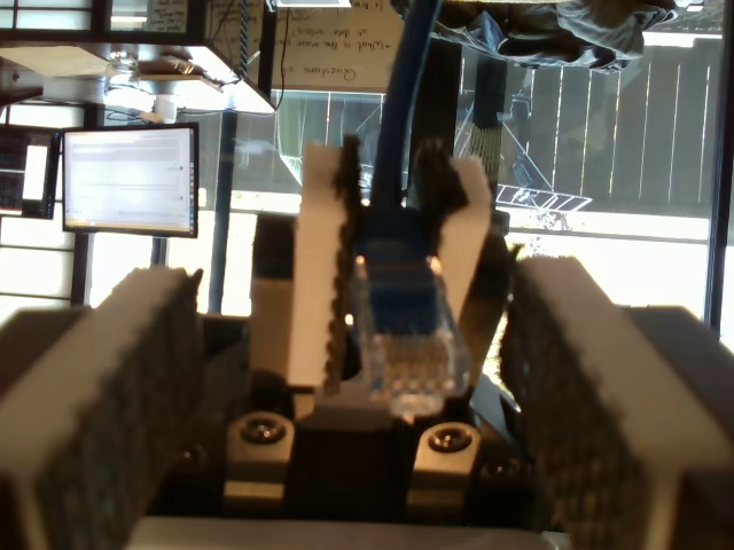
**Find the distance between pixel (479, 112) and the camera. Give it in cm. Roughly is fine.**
261

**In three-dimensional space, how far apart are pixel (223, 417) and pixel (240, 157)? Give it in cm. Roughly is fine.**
255

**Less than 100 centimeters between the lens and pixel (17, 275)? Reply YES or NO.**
NO

